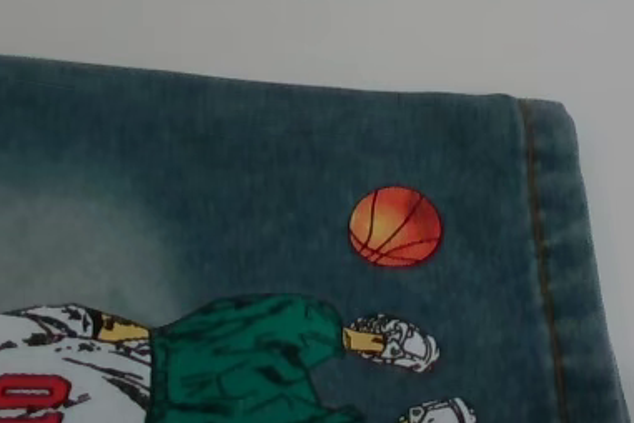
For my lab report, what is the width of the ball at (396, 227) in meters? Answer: 0.027 meters
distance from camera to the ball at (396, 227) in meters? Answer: 0.292 meters
